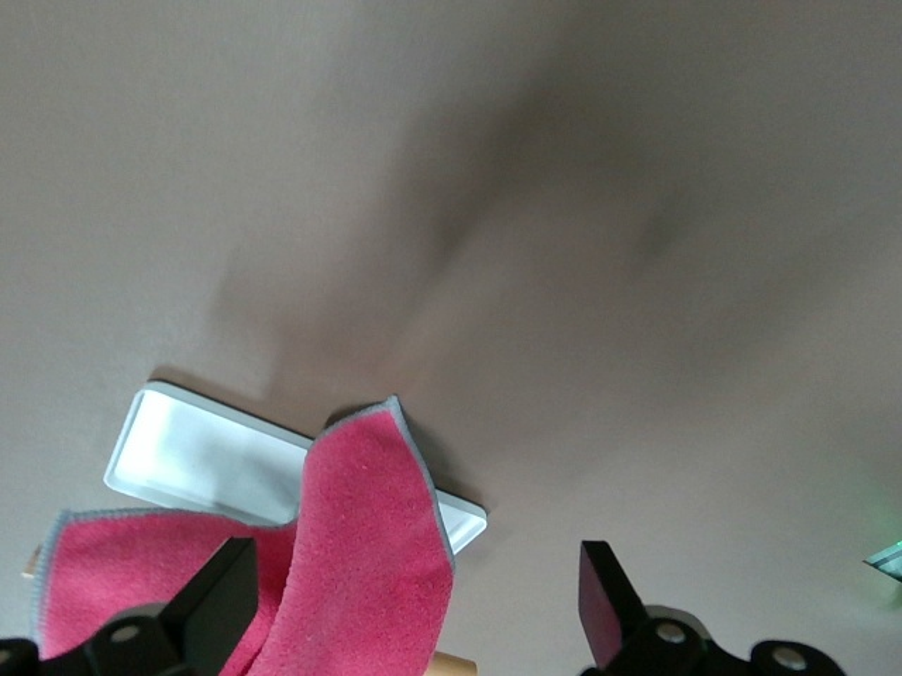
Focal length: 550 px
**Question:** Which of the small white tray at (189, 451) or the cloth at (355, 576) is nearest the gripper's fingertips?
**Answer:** cloth

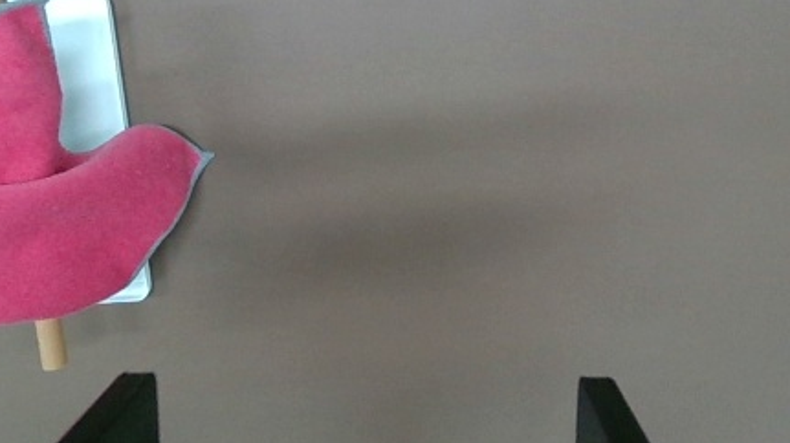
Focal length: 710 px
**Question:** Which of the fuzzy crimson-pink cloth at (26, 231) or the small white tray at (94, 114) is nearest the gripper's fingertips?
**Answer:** fuzzy crimson-pink cloth

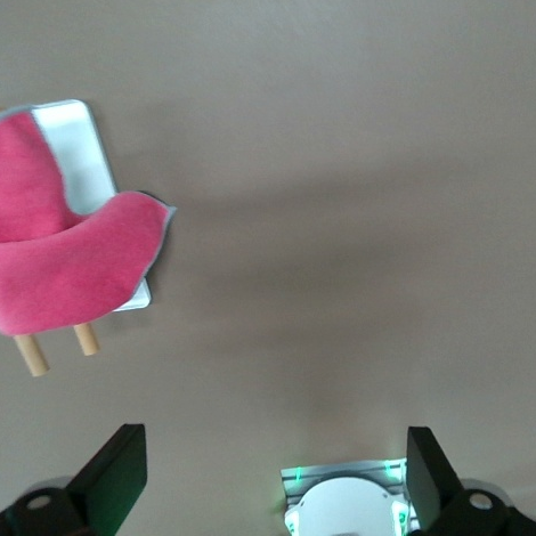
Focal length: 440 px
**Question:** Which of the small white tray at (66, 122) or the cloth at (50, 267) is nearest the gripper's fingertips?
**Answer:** cloth

